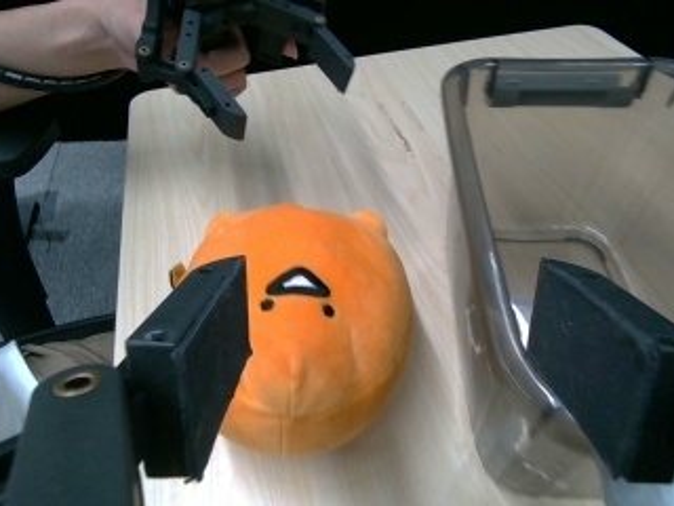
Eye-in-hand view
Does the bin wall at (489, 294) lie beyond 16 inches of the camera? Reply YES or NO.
NO
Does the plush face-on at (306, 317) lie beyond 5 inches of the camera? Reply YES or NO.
YES
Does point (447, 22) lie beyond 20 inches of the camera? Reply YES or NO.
YES
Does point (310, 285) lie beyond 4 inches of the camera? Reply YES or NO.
YES
